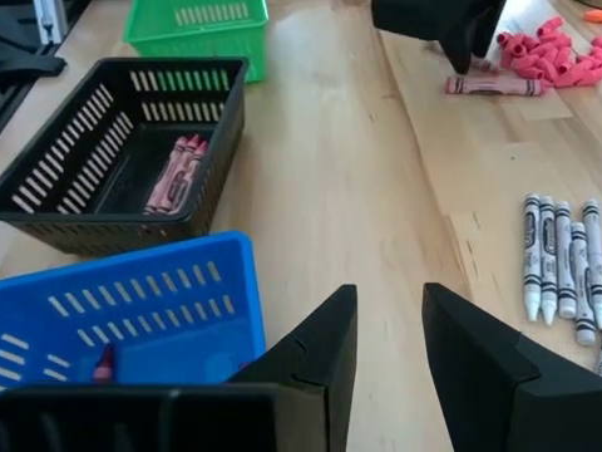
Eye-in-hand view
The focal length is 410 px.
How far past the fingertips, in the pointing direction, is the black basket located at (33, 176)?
0.131 m.

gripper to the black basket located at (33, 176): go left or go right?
Left.

